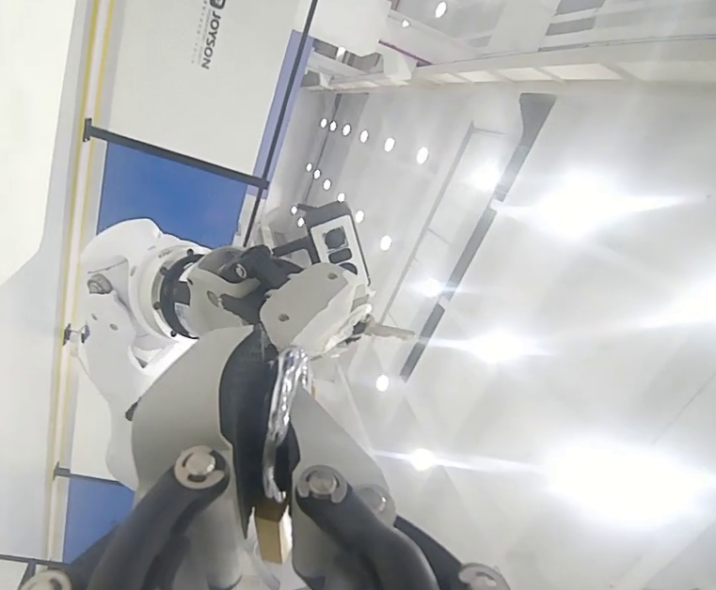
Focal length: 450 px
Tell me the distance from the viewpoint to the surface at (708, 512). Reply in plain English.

I'd estimate 2.49 m.

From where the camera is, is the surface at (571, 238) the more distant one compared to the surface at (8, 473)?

Yes

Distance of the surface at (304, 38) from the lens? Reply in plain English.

The surface at (304, 38) sits about 2.86 m away.

